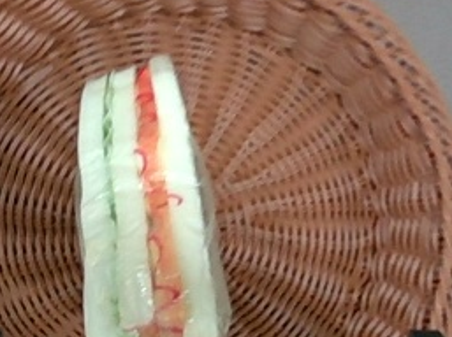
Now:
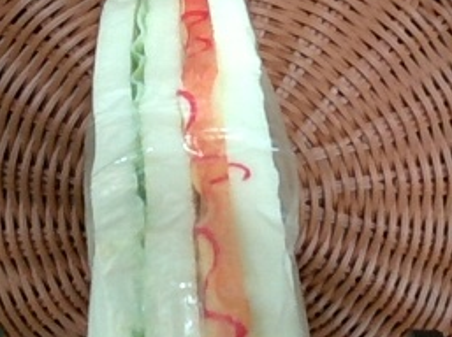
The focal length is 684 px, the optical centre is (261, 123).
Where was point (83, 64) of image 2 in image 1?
[69, 132]
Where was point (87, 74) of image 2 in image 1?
[72, 140]
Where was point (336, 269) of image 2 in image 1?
[257, 269]
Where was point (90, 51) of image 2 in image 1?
[74, 123]
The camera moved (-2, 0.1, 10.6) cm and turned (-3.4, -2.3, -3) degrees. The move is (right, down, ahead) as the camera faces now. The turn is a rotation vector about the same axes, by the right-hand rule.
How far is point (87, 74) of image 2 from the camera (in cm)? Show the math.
Same point in image 1: (72, 140)
Lens distortion: small
Without the rotation = (72, 140) rotated by (3.4, 2.3, 3) degrees = (102, 90)
Parallax in y = 90 - 74 = 16 px
Pixels from centre = 90 - 123 = -33 px
Depth = (focal length * move down - pixels from centre * move ahead) / parallax = (684 * 0.1 - (-33) * 10.6) / 16 = (68.4 - (-349.8)) / 16 = 418.2 / 16 = 26.1 cm
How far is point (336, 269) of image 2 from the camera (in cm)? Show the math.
Same point in image 1: (257, 269)
Lens distortion: small
Without the rotation = (257, 269) rotated by (3.4, 2.3, 3) degrees = (278, 227)
Parallax in x = 278 - 336 = -58 px
Pixels from centre = 278 - 261 = 17 px
Depth = (focal length * move right - pixels from centre * move ahead) / parallax = (684 * (-2) - 17 * 10.6) / (-58) = (-1368 - 180.2) / (-58) = -1548.2 / (-58) = 26.7 cm
